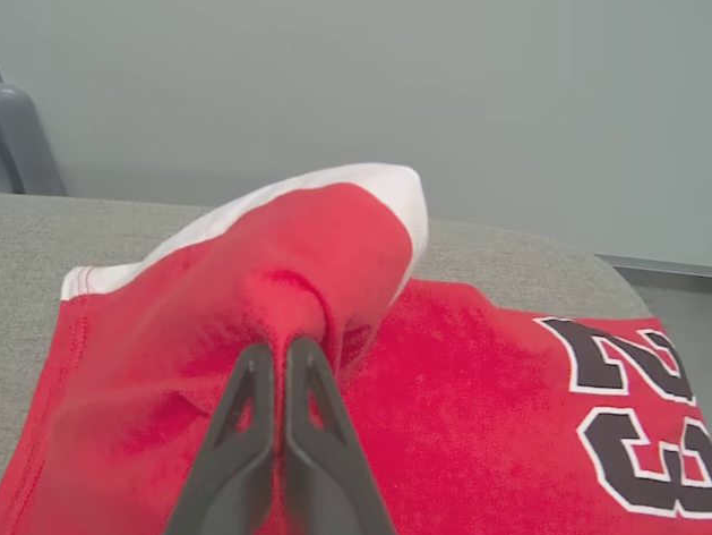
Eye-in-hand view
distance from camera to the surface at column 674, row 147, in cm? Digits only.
61.4
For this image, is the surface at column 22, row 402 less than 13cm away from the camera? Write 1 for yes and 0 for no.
0
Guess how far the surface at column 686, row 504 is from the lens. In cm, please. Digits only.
22.3
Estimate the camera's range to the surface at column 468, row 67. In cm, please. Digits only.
53.7
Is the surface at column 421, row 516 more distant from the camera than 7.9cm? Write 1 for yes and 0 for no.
1
